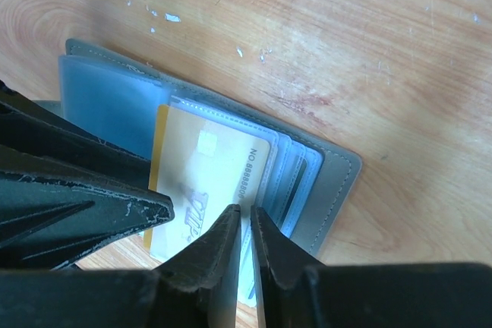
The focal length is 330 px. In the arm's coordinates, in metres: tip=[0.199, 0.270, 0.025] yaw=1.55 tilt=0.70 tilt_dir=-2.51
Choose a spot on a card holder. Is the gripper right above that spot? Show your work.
Card holder: pixel (312, 218)
Where the gripper would land: (251, 202)
Offset right in the image ≈ 0.032 m
Offset up in the image ≈ 0.000 m
Image right, in the arm's axes = (cos(yaw), sin(yaw)) = (cos(1.55), sin(1.55)) = (0.021, 1.000)
Image up, in the arm's axes = (-sin(yaw), cos(yaw)) = (-1.000, 0.021)
Move = offset right * image right + offset up * image up = 0.032 * (0.021, 1.000) + 0.000 * (-1.000, 0.021) = (0.001, 0.032) m
New position = tip + move = (0.199, 0.270) + (0.001, 0.032) = (0.200, 0.302) m
Length of the move = sqrt(0.001^2 + 0.032^2) = 0.032 m
Lined up (within 0.02 m)? 0.032 >= 0.02, so no
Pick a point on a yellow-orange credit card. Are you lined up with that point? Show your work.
Yellow-orange credit card: pixel (209, 158)
Where the gripper would land: (251, 202)
Offset right in the image ≈ -0.013 m
Offset up in the image ≈ 0.026 m
Image right, in the arm's axes = (cos(yaw), sin(yaw)) = (cos(1.55), sin(1.55)) = (0.021, 1.000)
Image up, in the arm's axes = (-sin(yaw), cos(yaw)) = (-1.000, 0.021)
Move = offset right * image right + offset up * image up = -0.013 * (0.021, 1.000) + 0.026 * (-1.000, 0.021) = (-0.026, -0.012) m
New position = tip + move = (0.199, 0.270) + (-0.026, -0.012) = (0.173, 0.258) m
Length of the move = sqrt((-0.026)^2 + (-0.012)^2) = 0.029 m
Lined up (within 0.02 m)? 0.029 >= 0.02, so no
